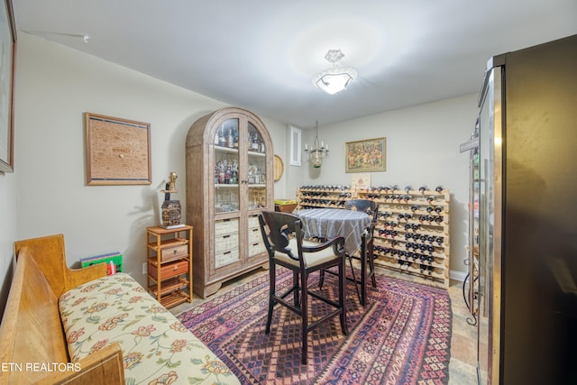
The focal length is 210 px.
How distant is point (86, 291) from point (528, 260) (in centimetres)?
256

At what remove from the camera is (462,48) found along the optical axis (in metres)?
1.89

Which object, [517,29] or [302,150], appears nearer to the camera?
[517,29]

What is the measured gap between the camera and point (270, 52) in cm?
195

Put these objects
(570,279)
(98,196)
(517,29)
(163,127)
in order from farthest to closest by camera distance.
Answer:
1. (163,127)
2. (98,196)
3. (517,29)
4. (570,279)

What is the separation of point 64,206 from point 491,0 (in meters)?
3.65

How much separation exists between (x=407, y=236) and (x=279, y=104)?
9.02 ft

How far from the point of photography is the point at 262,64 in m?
2.15

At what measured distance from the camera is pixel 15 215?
5.42ft

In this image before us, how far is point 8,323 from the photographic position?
2.03ft

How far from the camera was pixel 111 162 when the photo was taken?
2.13m

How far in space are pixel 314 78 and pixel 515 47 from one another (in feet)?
5.84

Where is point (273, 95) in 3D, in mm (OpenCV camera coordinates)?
(-203, -1327, 2893)

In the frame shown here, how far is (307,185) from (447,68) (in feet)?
9.45

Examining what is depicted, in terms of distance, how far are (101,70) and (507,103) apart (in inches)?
121

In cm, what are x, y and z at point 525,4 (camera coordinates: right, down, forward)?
(158, -126, 142)

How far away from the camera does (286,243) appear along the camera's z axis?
161 cm

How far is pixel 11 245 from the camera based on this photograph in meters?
1.37

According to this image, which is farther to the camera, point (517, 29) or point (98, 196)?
point (98, 196)

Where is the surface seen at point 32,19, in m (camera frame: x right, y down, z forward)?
(-1.88, -1.27, 1.56)

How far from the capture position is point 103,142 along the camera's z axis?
2.08 meters

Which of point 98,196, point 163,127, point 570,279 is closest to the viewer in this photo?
point 570,279

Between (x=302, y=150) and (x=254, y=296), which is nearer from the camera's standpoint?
(x=254, y=296)
